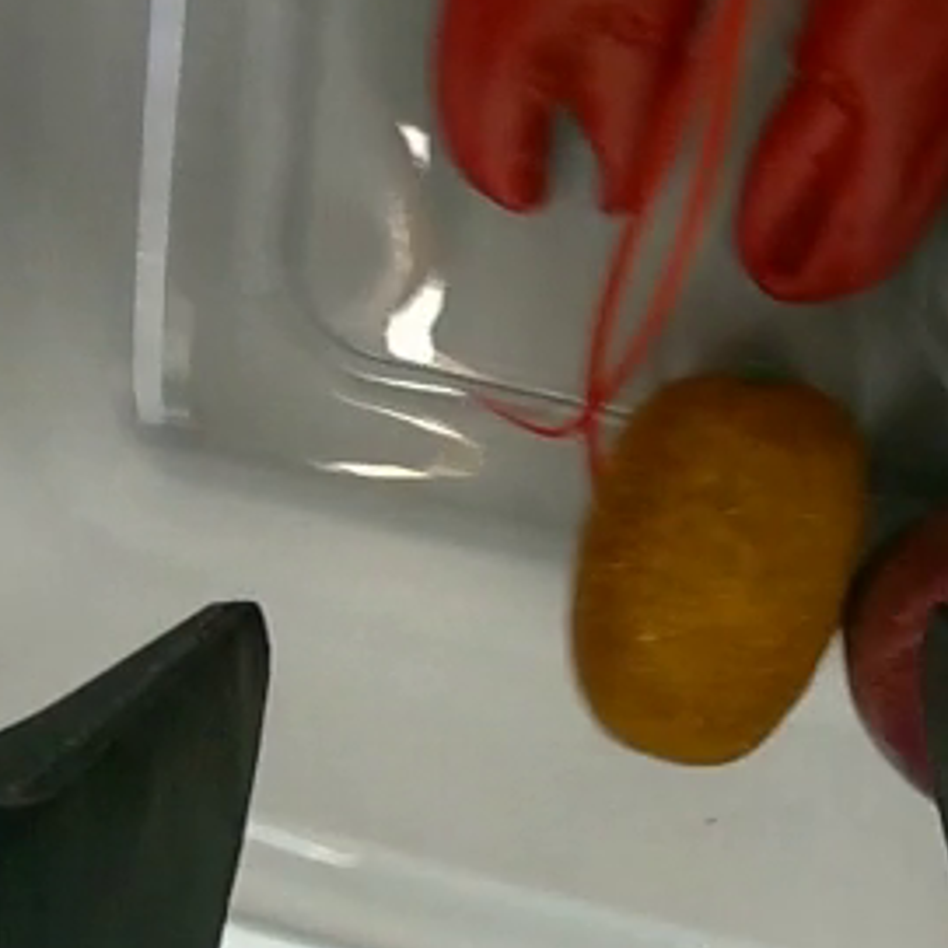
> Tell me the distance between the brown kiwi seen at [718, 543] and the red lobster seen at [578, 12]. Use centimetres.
9.1 centimetres
